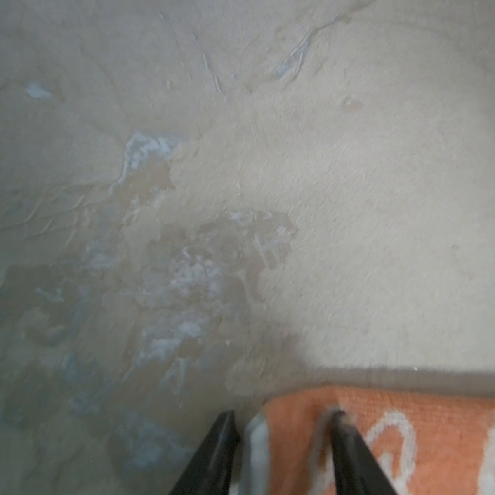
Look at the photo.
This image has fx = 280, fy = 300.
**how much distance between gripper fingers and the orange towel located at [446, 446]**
0.062 m

